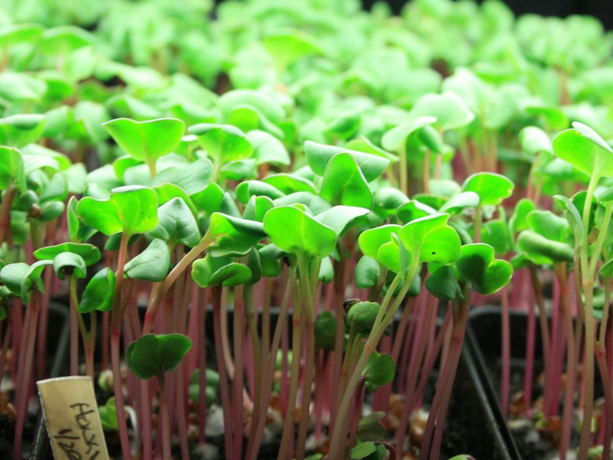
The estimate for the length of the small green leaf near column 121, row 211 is 0.8 inches.
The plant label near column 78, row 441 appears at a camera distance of 12.3 inches.
